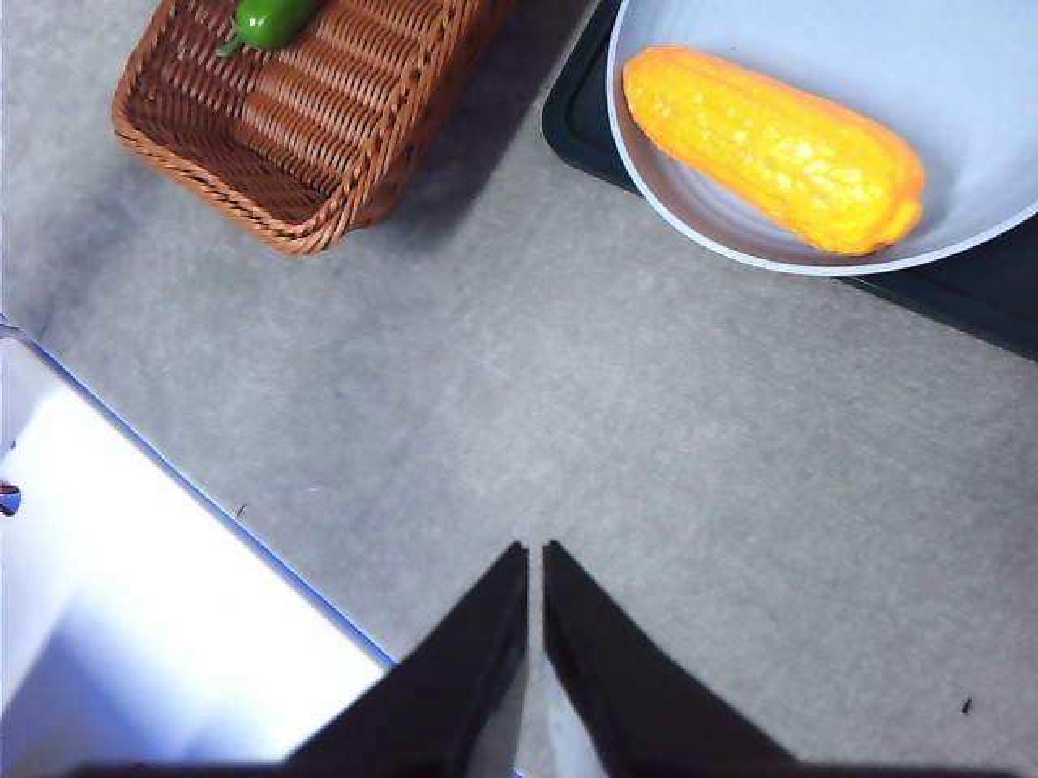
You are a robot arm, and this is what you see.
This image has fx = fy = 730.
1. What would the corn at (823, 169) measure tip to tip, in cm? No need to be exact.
I make the corn at (823, 169) about 14 cm.
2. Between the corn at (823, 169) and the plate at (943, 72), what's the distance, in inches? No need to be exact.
~3 in
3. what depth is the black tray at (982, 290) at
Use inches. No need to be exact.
11 in or so.
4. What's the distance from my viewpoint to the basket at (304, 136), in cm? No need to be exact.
It's 43 cm away.
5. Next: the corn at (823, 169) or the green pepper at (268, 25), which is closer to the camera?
The corn is nearer the lens.
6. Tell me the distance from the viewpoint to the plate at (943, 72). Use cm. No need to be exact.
Around 29 cm.
